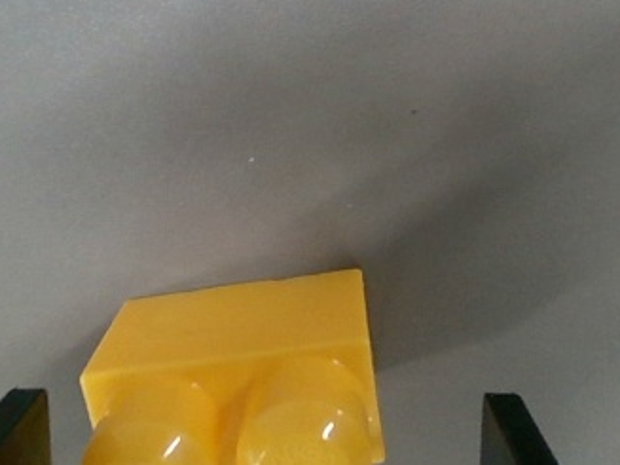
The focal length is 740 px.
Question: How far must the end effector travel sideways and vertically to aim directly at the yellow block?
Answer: 0.2 inches to the left and 0.5 inches up should do it.

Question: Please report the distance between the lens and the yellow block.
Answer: The camera is 6.0 inches from the yellow block.

